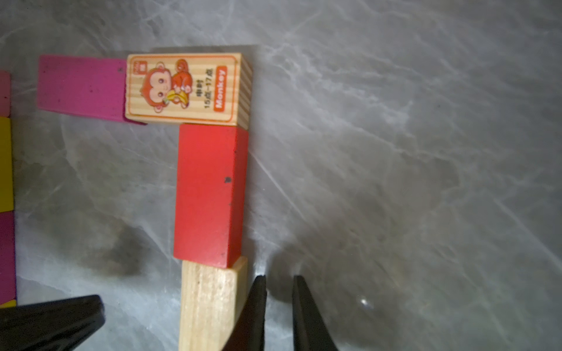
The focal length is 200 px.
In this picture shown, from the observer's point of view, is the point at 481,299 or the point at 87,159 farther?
the point at 87,159

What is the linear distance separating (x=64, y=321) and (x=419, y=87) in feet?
0.584

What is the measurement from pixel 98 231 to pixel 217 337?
99mm

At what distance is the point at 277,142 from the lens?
0.098 metres

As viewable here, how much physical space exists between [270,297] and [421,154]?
96mm

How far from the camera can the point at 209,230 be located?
0.091 m

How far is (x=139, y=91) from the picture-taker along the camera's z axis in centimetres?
9.6

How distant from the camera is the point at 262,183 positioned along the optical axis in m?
0.100

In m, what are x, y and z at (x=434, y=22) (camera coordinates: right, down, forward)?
(0.064, -0.059, 0.082)

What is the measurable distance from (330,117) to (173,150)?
8.6 centimetres

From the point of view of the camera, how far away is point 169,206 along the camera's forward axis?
11.3cm

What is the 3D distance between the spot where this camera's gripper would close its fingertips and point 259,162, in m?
0.058

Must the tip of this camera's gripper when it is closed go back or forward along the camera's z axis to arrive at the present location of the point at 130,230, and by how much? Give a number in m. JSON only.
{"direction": "forward", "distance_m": 0.024}

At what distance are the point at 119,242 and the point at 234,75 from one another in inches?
4.62

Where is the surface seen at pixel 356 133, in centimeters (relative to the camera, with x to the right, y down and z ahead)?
(3.5, -1.8, 9.0)

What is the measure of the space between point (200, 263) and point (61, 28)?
162 millimetres

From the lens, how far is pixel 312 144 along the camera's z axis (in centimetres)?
9.4

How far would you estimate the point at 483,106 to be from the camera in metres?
0.079

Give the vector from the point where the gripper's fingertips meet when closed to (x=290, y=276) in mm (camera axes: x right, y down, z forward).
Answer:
(5, -3, 4)

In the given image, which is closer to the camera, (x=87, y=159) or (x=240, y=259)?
(x=240, y=259)

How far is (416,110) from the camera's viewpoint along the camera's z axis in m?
0.084

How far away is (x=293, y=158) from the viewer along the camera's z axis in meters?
0.096

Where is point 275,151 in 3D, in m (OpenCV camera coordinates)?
(-0.002, -0.011, 0.098)

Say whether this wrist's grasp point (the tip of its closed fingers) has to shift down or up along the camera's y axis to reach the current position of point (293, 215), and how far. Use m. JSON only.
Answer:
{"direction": "up", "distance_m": 0.032}
